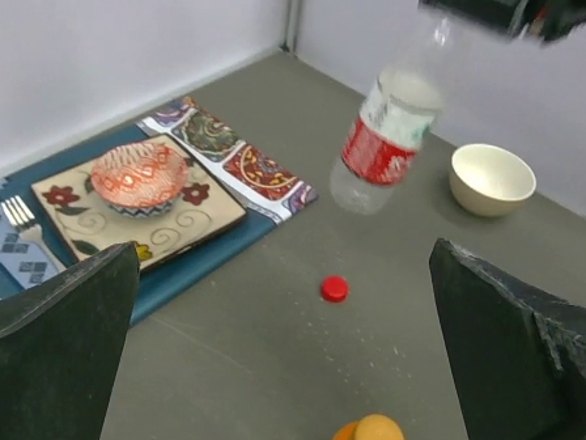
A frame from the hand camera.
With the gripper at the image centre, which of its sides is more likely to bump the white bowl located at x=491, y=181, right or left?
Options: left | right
right
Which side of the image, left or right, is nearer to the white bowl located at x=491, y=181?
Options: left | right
right
